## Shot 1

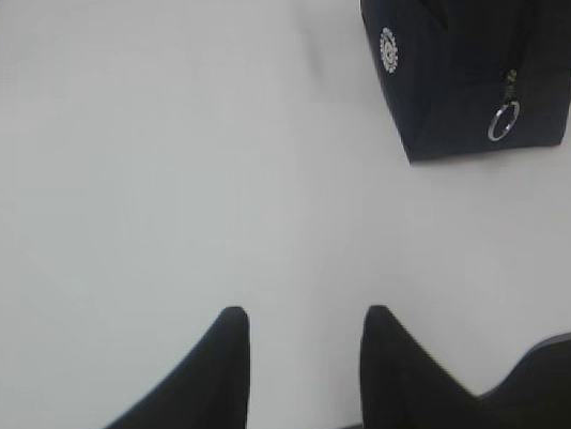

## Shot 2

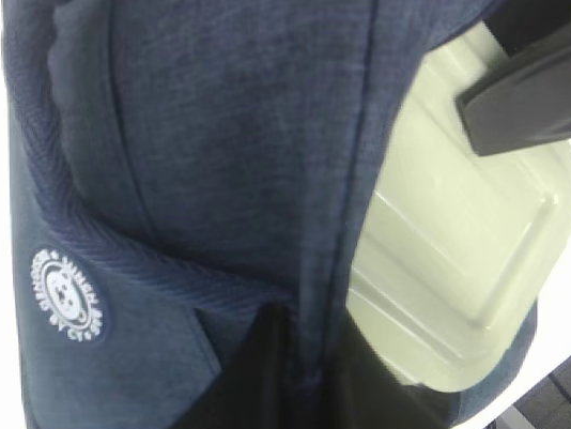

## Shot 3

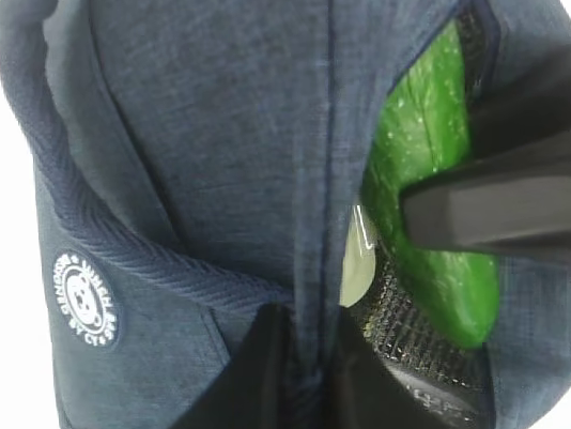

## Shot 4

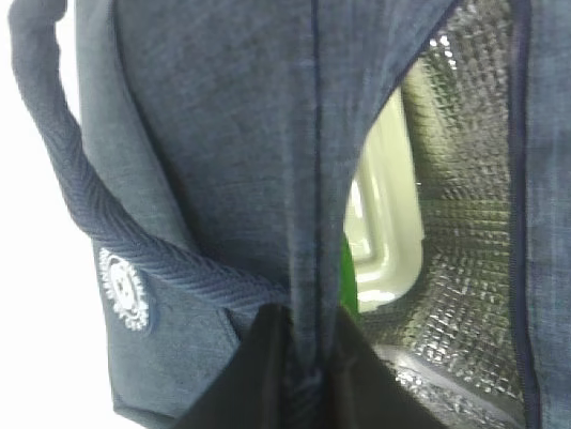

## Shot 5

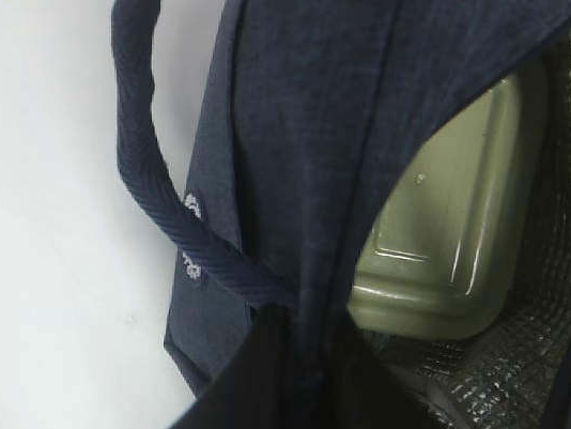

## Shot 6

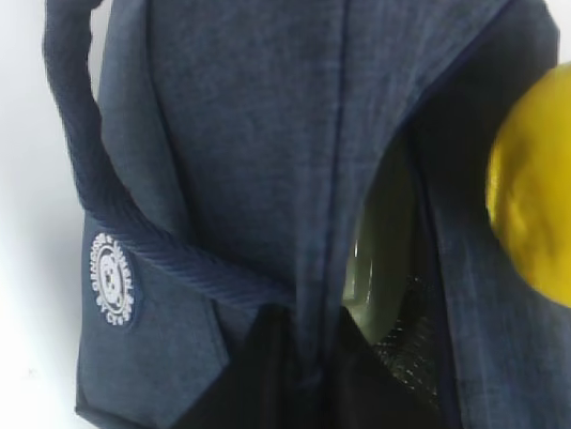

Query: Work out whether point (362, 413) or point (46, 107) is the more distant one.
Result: point (46, 107)
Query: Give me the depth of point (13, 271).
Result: 8.5 inches
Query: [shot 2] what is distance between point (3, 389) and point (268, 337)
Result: 9.7 inches
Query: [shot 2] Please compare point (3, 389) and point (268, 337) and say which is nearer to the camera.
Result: point (268, 337)
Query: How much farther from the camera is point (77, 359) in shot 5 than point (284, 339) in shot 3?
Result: 4.9 inches
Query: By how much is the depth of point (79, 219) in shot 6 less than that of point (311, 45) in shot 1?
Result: 8.5 inches
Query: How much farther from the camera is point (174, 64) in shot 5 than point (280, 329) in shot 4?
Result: 4.8 inches
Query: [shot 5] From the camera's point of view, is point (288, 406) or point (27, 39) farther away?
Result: point (27, 39)
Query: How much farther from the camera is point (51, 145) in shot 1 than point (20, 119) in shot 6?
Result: 8.5 inches
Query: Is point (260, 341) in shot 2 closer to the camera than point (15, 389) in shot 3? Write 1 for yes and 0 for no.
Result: 1
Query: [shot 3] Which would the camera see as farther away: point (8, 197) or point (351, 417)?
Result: point (8, 197)
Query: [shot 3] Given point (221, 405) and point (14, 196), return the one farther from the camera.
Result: point (14, 196)
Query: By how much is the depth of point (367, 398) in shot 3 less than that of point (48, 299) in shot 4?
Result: 6.7 inches
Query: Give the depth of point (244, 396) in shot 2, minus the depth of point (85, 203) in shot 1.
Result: -12.1 inches
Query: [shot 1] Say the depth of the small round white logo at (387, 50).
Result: 12.9 inches
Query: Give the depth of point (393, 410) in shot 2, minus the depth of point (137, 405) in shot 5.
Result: -6.2 inches
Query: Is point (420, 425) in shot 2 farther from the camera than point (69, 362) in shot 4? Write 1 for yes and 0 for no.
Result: 0
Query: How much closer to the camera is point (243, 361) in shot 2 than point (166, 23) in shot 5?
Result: 5.1 inches
